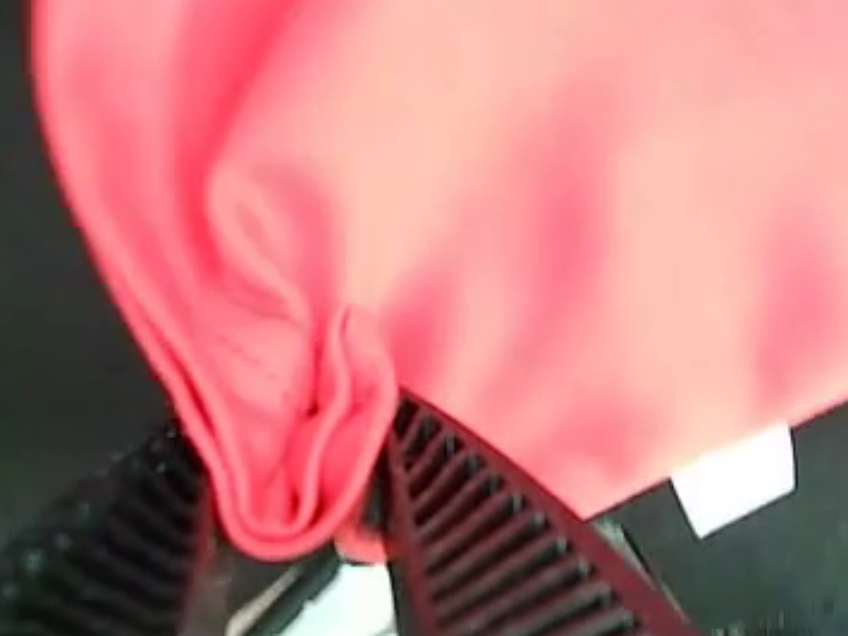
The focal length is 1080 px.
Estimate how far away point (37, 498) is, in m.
0.205
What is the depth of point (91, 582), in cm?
9.5
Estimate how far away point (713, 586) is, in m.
0.218
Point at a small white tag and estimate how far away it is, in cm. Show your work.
Pixel: (736, 479)
Endpoints: (681, 506), (792, 451)
Size in pixels = √((792 - 681)² + (506 - 451)²) = 124 px
True size ≈ 2.3 cm
Distance = focal length · true size / size in pixels = 1080 · 2.3 / 124 = 20.0 cm
